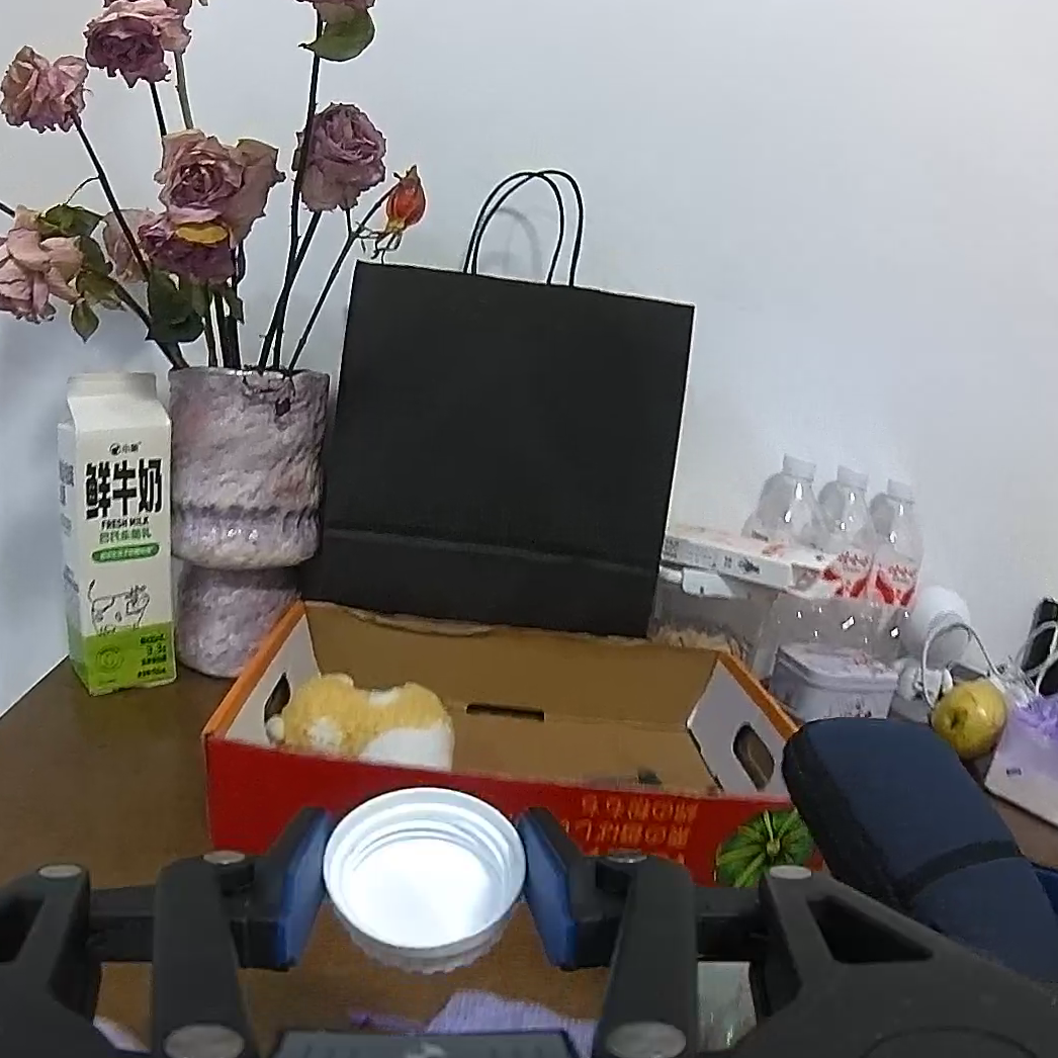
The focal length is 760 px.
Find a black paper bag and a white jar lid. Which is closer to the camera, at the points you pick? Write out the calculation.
Black paper bag: at (503, 451), depth ~ 53.0 cm
White jar lid: at (424, 878), depth ~ 12.6 cm
Compare the depths: 12.6 < 53.0
Closer: white jar lid
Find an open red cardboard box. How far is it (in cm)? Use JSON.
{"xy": [270, 775], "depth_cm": 34.5}
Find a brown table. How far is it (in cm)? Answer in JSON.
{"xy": [48, 775], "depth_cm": 41.6}
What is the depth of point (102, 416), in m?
0.48
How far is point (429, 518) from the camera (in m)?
0.55
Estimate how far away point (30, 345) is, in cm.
60.1
